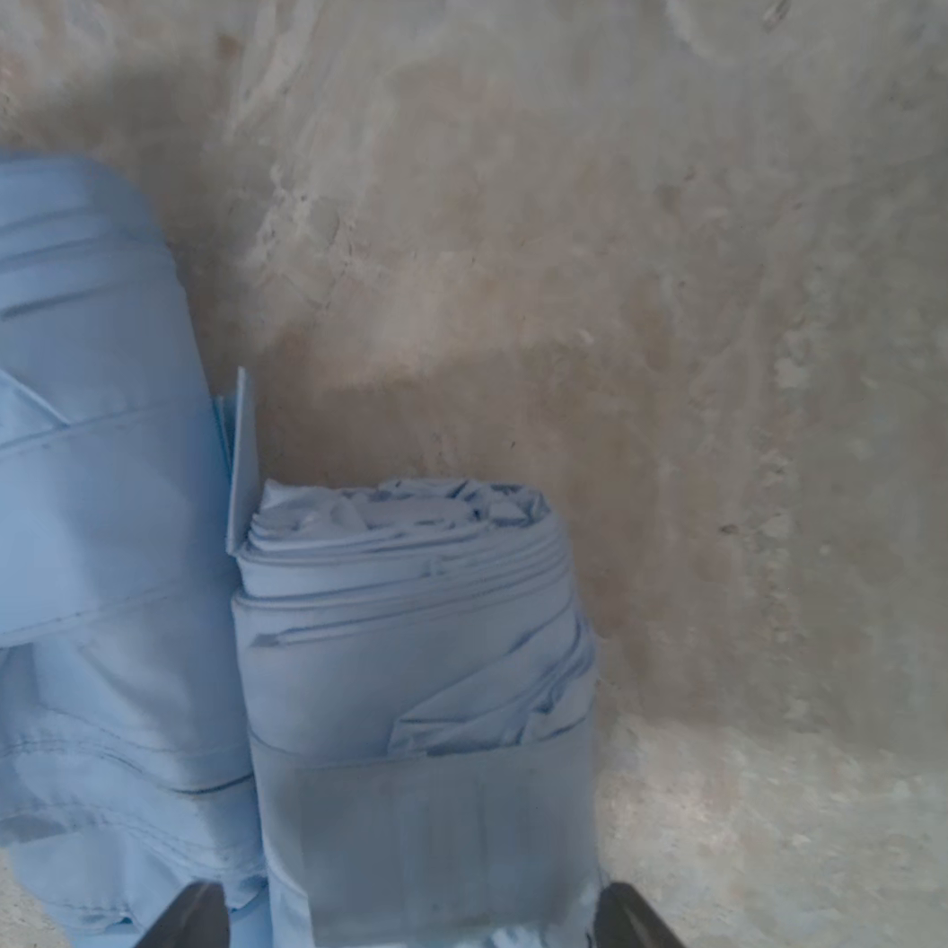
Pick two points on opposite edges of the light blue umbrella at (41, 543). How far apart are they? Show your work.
Physical span ≈ 13.7 cm
Endpoints: (29, 155), (53, 916)
Span in the image = √((53 - 29)² + (916 - 155)²) = 761 px
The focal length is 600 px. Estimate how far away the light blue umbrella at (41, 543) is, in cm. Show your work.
Depth = focal length × physical span / span in the image = 600 × 13.7 / 761 = 10.8 cm
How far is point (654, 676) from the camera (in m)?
0.12
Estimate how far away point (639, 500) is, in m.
0.12
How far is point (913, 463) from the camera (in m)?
0.11
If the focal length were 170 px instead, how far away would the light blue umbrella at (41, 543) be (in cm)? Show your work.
Depth = focal length × physical span / span in the image = 170 × 13.7 / 761 = 3.1 cm
